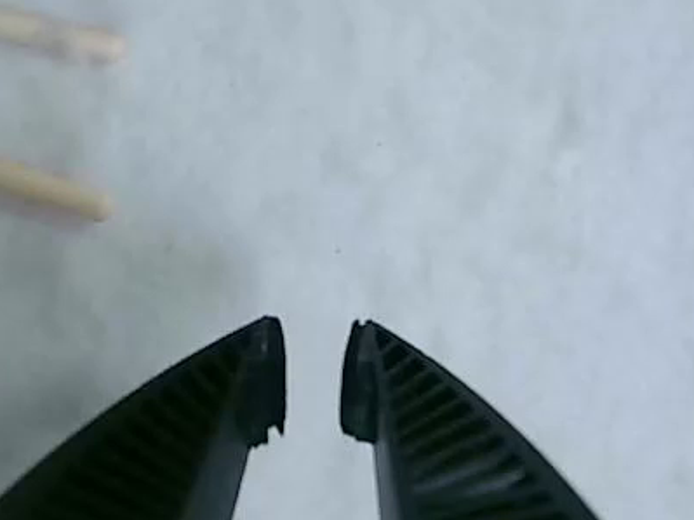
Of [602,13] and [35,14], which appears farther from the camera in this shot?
[602,13]

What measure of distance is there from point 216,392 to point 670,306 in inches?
7.40

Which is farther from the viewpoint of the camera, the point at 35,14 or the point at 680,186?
the point at 680,186

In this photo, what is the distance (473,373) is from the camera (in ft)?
0.755

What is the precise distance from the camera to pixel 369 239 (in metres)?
0.221

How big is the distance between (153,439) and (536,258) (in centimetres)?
16.3

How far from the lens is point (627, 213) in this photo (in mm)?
253

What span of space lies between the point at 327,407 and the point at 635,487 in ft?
0.333

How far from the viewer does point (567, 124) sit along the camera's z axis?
0.248m

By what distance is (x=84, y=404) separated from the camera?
0.638 ft

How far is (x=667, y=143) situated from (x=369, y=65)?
0.107 meters

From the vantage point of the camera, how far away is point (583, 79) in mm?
251

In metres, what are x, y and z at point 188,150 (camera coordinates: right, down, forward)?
(-0.042, -0.029, 0.205)

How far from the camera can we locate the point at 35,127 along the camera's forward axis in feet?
0.630

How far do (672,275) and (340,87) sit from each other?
0.125 m

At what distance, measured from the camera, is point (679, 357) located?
256 mm

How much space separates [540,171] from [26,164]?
5.83 inches

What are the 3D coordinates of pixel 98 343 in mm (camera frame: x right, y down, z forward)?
(-62, 21, 195)

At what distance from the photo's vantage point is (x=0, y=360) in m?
0.188

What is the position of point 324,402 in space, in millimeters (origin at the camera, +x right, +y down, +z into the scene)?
(-6, 39, 215)
